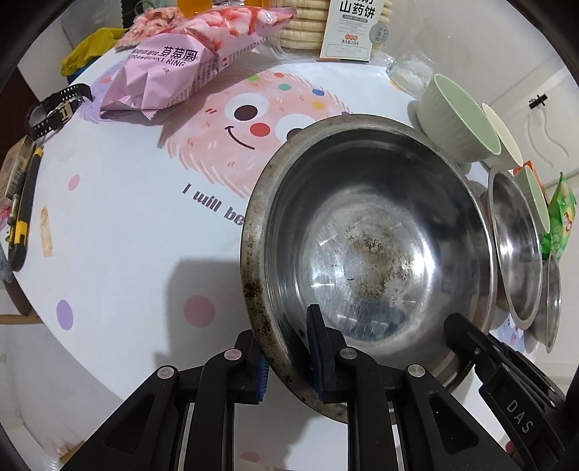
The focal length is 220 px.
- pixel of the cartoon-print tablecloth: x=127, y=224
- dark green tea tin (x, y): No dark green tea tin in this image
